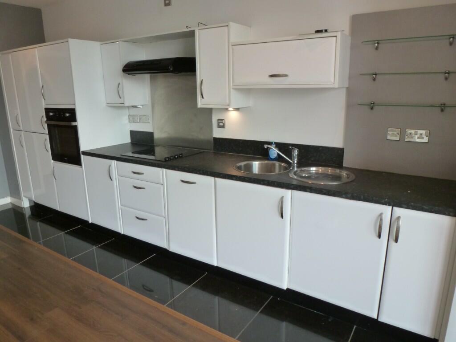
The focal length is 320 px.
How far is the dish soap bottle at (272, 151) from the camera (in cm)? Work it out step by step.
Opposite edges: (272, 142), (273, 160)
Physical size ≈ 15.7 cm
Apparent size = √((273 - 272)² + (160 - 142)²) = 18 px
Distance = focal length × physical size / apparent size = 320 × 15.7 / 18 = 279.1 cm
